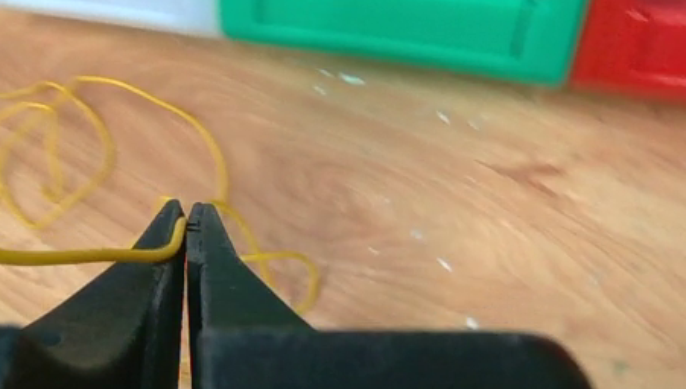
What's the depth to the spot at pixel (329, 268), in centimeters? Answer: Approximately 24.7 centimeters
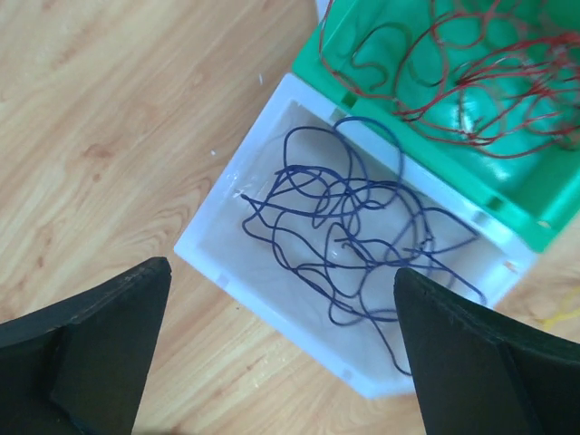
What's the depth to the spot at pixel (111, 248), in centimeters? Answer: Approximately 32.2 centimeters
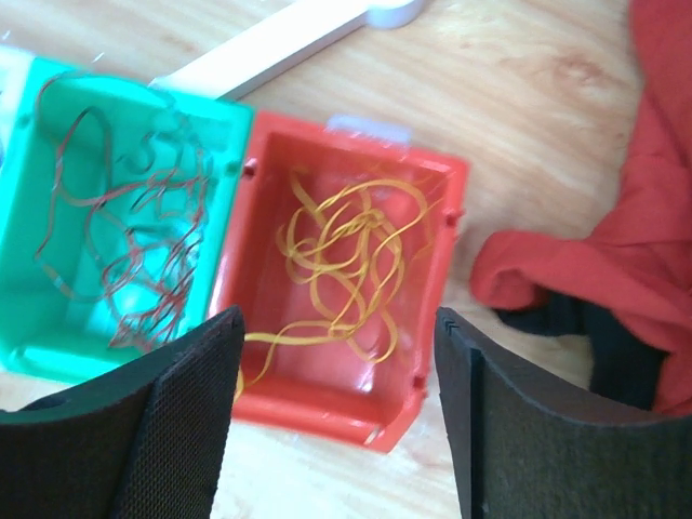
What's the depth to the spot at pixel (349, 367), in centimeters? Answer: Approximately 32.1 centimeters
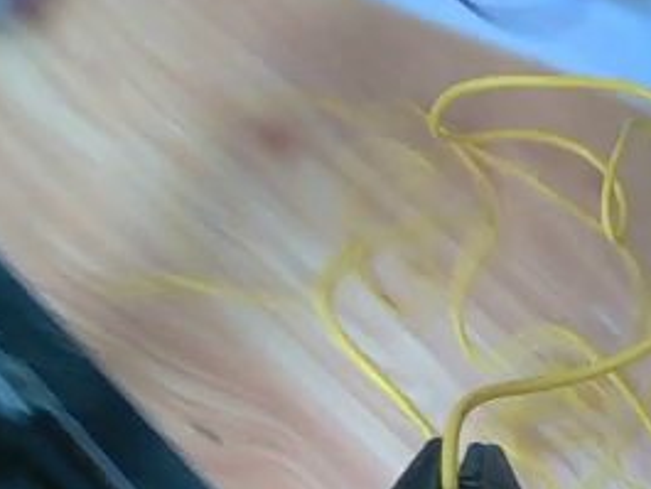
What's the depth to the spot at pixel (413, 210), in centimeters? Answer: Approximately 36.3 centimeters
